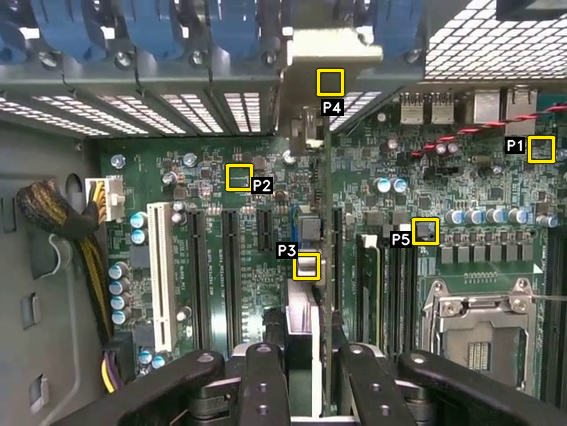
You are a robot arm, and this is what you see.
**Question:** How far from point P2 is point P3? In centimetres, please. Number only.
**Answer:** 9.5

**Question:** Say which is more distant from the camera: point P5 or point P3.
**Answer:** point P5

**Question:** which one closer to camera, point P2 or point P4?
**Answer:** point P4

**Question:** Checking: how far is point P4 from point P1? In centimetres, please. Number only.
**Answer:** 18.5

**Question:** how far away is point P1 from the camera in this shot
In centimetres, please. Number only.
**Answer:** 21.5

